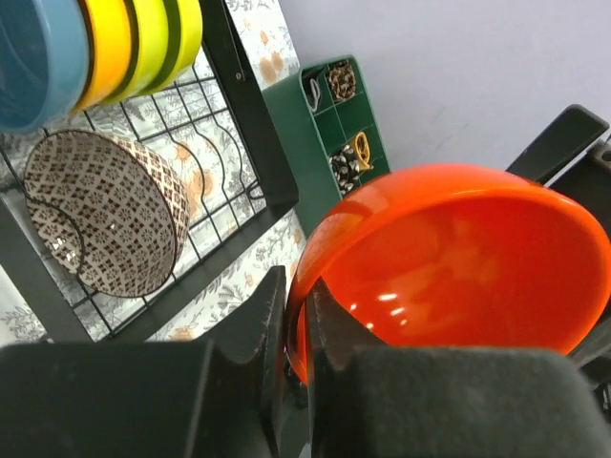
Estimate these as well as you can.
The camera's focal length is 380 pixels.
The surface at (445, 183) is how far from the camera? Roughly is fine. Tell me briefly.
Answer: Somewhere near 4 inches.
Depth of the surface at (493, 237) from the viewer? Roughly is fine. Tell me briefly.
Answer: 6 inches, roughly.
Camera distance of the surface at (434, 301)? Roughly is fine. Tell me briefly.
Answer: The surface at (434, 301) sits about 7 inches away.
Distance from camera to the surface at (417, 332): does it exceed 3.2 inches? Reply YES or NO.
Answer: YES
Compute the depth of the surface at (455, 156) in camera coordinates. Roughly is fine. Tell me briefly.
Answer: I'd say 26 inches.
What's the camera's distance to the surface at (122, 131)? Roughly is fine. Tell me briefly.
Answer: Close to 13 inches.
